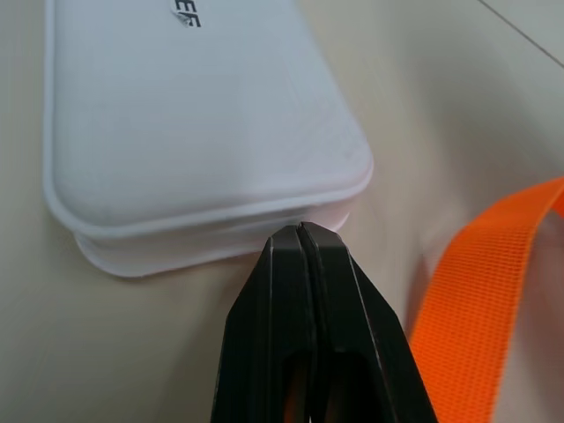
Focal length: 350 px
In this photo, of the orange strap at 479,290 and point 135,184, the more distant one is the orange strap at 479,290.
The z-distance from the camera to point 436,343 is 98 mm.
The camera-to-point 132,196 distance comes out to 75 mm.
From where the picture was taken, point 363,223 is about 121 mm away.
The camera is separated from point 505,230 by 101 mm.
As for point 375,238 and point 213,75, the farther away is point 375,238.
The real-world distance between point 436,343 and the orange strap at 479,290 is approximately 19 mm.
